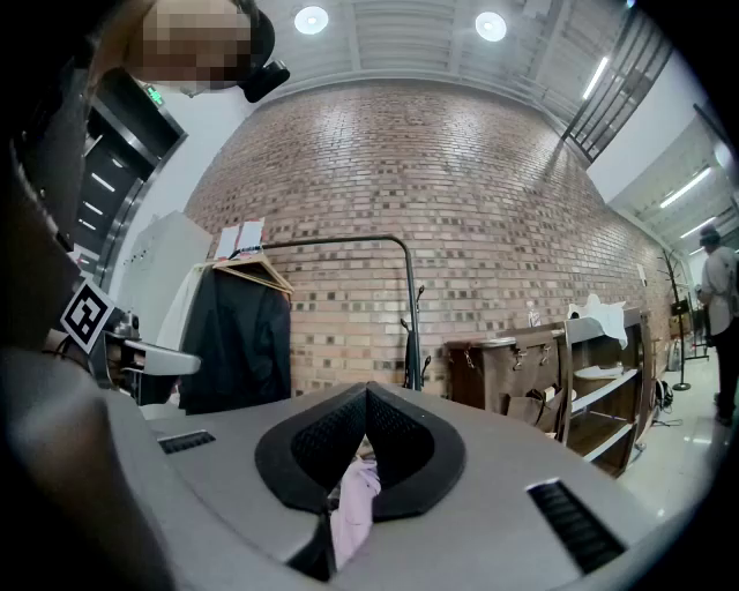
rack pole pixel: column 415, row 337
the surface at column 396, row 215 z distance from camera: 109.4 centimeters
